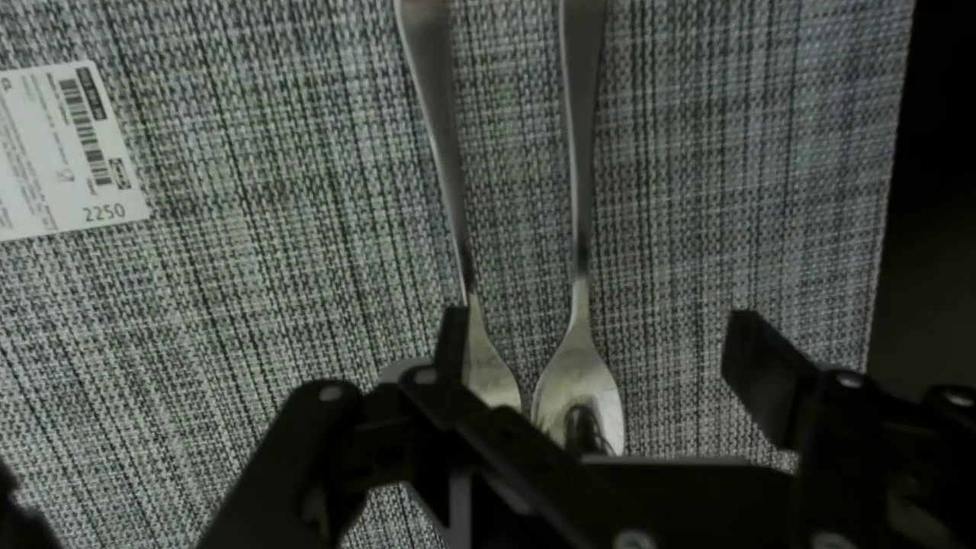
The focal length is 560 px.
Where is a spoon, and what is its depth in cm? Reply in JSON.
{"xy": [577, 410], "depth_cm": 19.8}
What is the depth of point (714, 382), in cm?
20.7
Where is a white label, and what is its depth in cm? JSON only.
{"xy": [69, 185], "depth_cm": 16.2}
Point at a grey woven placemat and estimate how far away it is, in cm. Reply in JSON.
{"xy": [279, 284], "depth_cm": 17.8}
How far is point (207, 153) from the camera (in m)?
0.162
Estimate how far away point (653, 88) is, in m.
0.168
